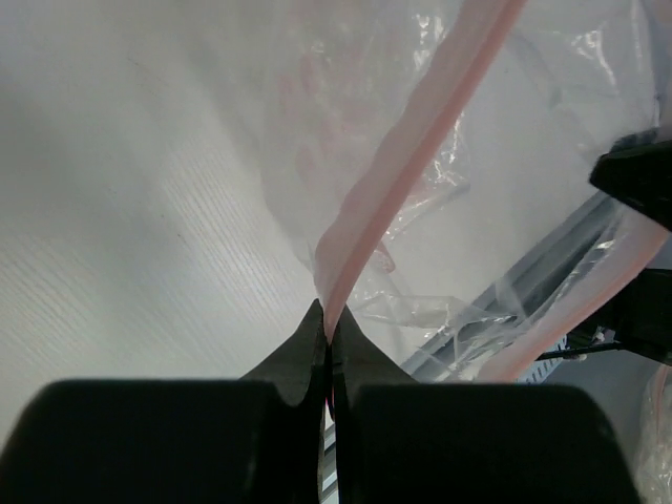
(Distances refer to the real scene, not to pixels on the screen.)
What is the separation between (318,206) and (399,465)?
29.2 centimetres

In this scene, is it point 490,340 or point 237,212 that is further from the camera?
point 490,340

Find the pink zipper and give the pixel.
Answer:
(420, 137)

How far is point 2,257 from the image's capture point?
0.23 m

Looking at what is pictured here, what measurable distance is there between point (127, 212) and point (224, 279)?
0.252 feet

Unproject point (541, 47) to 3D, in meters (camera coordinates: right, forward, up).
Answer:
(0.201, 0.400, 0.205)

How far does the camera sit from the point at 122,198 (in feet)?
0.83

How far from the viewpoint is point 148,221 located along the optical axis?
0.26 meters

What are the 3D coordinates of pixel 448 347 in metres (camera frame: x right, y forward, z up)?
(0.113, 0.417, -0.093)

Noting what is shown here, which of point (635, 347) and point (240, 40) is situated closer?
point (240, 40)

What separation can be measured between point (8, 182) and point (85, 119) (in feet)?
0.18

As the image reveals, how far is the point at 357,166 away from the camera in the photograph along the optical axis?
0.33 m

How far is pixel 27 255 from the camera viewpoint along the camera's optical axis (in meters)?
0.23

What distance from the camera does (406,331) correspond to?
38.5cm

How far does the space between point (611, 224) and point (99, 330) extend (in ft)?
1.88

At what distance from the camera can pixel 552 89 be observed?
0.42 m

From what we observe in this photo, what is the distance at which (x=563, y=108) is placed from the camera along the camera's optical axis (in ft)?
1.42

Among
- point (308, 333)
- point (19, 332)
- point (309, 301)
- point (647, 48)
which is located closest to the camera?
point (308, 333)
